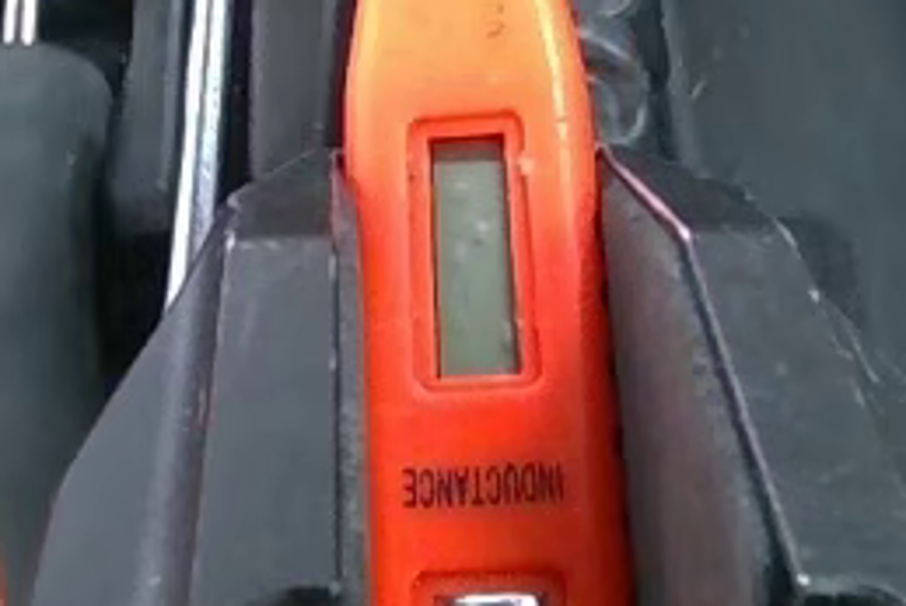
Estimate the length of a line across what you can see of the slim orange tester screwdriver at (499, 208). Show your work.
True size ~ 1.5 cm
Edge pixels: (356, 213), (597, 206)
Size in pixels = sqrt((597 - 356)**2 + (213 - 206)**2) = 241 px
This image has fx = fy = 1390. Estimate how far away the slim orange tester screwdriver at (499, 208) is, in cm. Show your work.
Distance from the camera = focal length * true size / size in pixels = 1390 * 1.5 / 241 = 8.7 cm
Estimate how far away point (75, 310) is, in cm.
13.3
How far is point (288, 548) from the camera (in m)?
0.061
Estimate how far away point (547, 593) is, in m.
0.080
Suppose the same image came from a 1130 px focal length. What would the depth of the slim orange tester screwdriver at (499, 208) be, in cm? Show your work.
Distance from the camera = focal length * true size / size in pixels = 1130 * 1.5 / 241 = 7.0 cm
